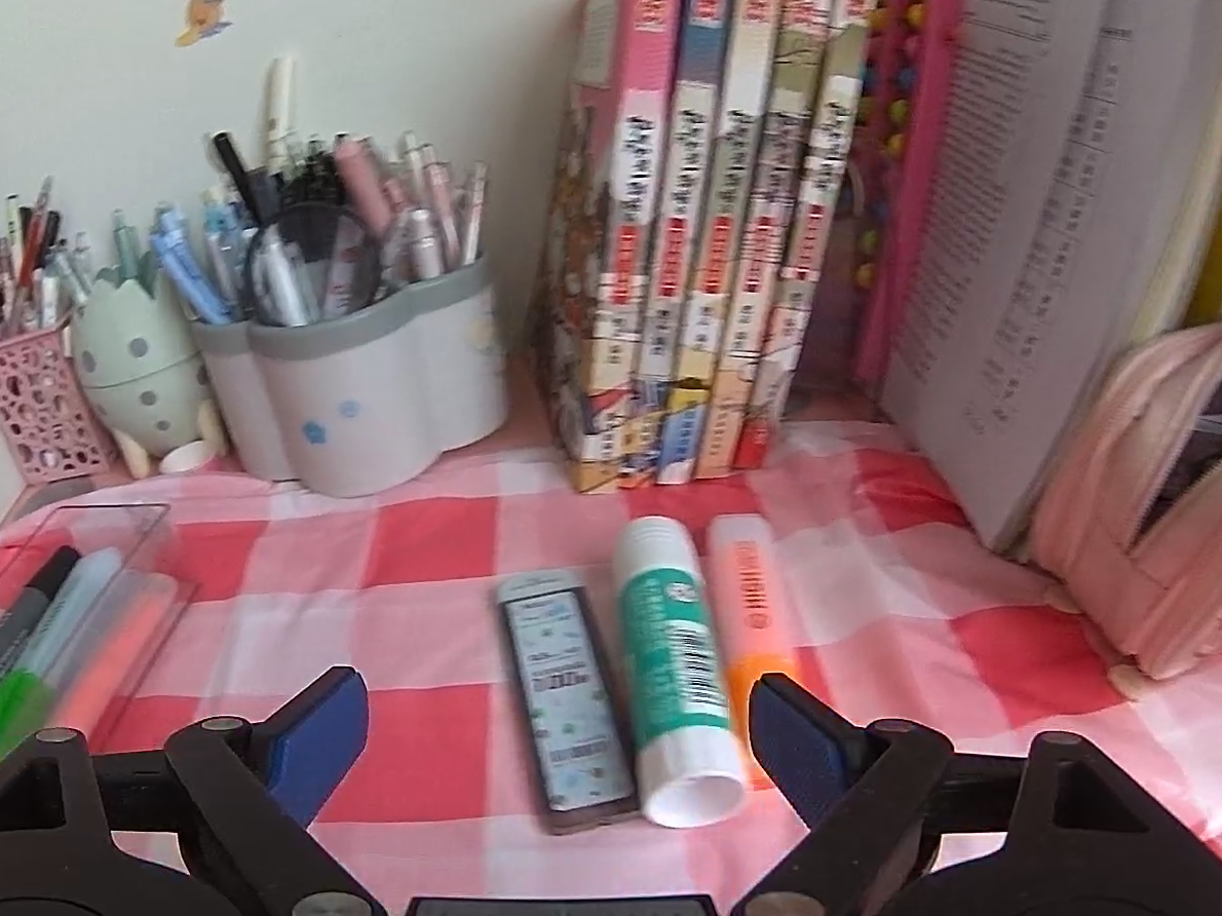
(1) How broad is the glue stick at pixel [674, 658] in m?
Solution: 0.029 meters
(2) dist the orange highlighter at pixel [756, 627] to the glue stick at pixel [674, 658] in m?
Solution: 0.042 meters
